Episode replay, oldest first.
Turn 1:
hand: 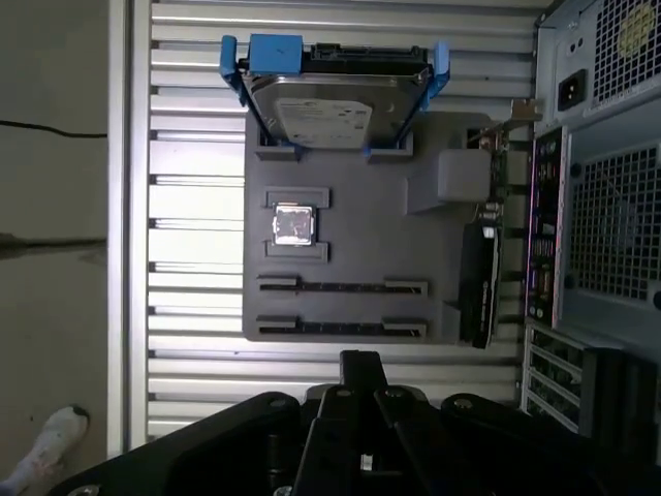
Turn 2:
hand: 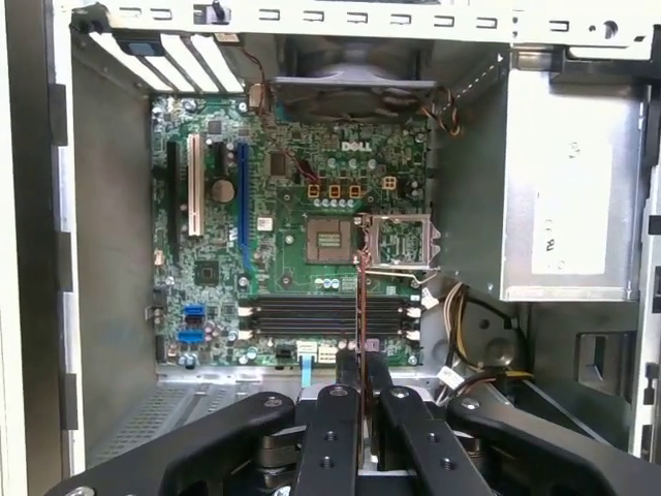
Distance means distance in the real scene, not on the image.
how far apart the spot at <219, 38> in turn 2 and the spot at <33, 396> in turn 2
It comes to 8.4 inches.

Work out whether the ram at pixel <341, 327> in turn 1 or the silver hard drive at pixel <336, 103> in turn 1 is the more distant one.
The ram.

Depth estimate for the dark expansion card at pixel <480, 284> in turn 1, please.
11.6 inches or so.

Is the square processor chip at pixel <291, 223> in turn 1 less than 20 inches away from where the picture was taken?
yes

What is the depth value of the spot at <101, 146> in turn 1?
44.8 inches, roughly.

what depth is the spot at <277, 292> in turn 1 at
About 14.1 inches.

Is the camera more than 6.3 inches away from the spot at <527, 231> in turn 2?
yes

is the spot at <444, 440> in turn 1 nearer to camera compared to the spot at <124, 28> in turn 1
yes

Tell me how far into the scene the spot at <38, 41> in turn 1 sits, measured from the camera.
44.3 inches or so.

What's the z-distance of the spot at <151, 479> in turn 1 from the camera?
3.0 inches from the camera.

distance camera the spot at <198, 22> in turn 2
Maybe 7.9 inches.

